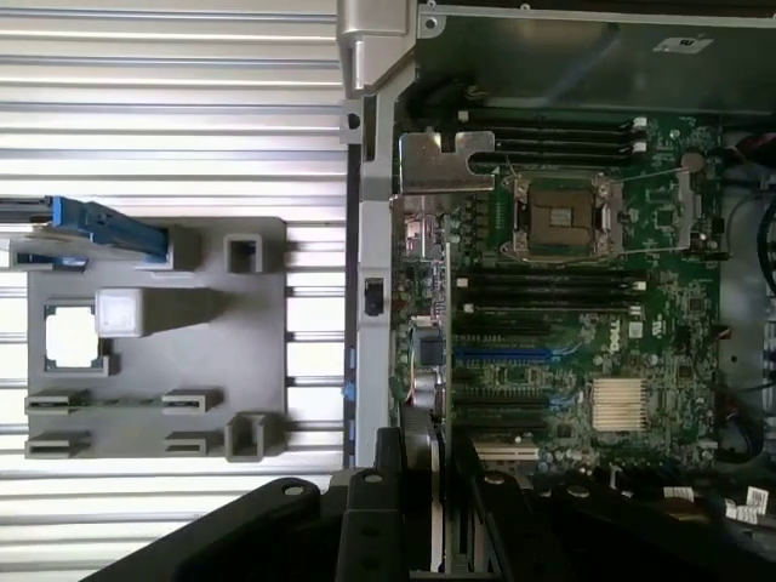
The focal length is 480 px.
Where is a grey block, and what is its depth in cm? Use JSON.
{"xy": [233, 354], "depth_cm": 41.0}
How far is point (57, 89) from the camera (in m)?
0.411
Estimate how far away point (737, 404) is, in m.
0.415
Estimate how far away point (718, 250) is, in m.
0.402
